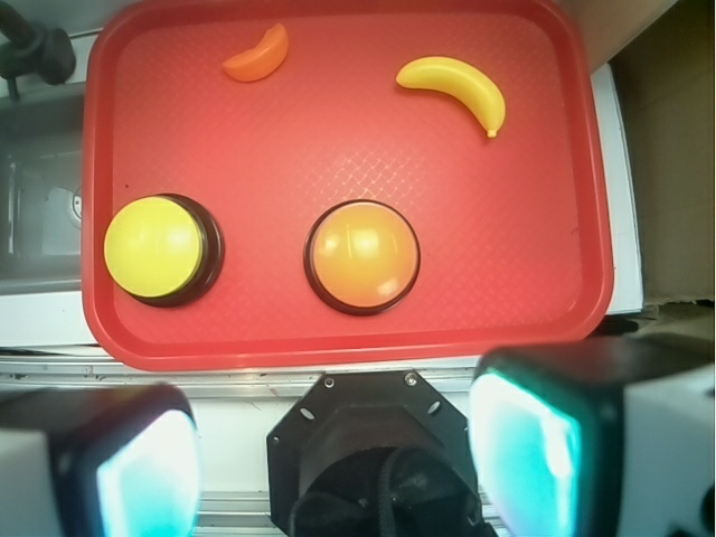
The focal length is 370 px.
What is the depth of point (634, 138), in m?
0.330
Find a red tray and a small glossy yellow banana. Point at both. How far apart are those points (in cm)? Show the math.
Red tray: pixel (335, 147), depth ≈ 31.6 cm
Small glossy yellow banana: pixel (457, 92), depth ≈ 30.5 cm
Gap in the image plane ≈ 11.2 cm
Depth gap = 31.6 - 30.5 = 1.1 cm
Total distance = sqrt(gap in the image plane^2 + depth gap^2) = sqrt(11.2^2 + 1.1^2) = 11.3 cm
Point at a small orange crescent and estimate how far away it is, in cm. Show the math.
Location: (258, 58)
Edges: (232, 79), (288, 38)
Size in pixels = sqrt((288 - 232)^2 + (79 - 38)^2) = 69 px
Actual size ≈ 6.0 cm
Distance from the camera = focal length * actual size / size in pixels = 370 * 6.0 / 69 = 32.2 cm
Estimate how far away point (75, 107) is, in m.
0.327
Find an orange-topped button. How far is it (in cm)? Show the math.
Location: (364, 256)
Edges: (362, 199), (362, 314)
Size in pixels = 314 - 199 = 115 px
Actual size ≈ 9.1 cm
Distance from the camera = focal length * actual size / size in pixels = 370 * 9.1 / 115 = 29.3 cm
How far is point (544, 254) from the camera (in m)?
0.315
